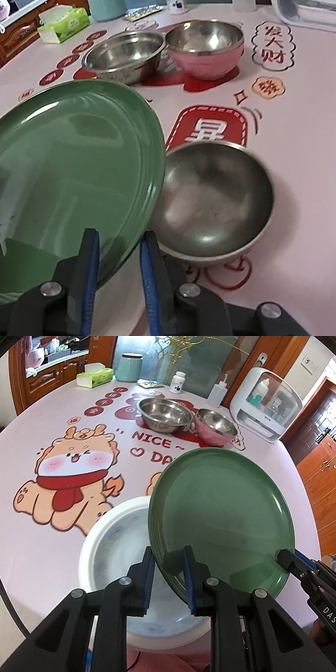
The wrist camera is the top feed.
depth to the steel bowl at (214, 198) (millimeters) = 227
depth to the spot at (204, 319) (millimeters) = 67
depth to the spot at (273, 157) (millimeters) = 287
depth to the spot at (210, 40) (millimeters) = 398
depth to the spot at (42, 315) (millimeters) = 61
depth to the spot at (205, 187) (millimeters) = 234
